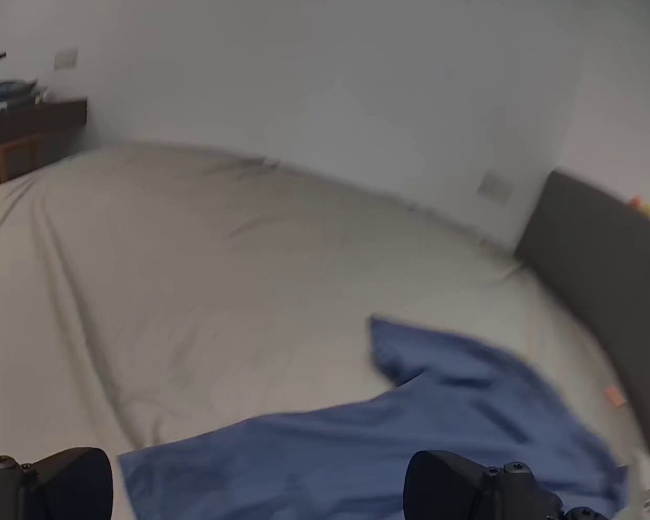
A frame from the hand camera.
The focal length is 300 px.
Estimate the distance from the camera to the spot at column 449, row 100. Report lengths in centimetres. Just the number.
112.4
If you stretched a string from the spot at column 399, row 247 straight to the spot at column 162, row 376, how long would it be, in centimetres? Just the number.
71.7
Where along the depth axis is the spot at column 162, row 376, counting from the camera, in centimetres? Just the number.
25.0
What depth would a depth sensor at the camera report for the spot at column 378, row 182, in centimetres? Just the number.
129.2
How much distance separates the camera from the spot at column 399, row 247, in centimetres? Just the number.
84.0
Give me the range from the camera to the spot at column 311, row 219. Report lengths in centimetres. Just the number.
79.5
